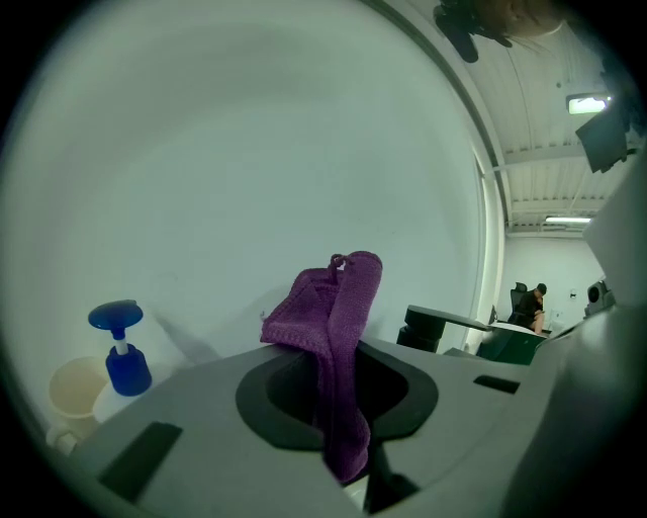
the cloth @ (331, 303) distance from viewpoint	10.5cm
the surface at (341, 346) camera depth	8.3cm
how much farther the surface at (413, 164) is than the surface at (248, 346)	12.0cm
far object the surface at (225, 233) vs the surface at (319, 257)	the surface at (319, 257)
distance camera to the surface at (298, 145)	14.2cm
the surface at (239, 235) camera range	12.3cm
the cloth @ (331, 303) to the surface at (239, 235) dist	9.7cm
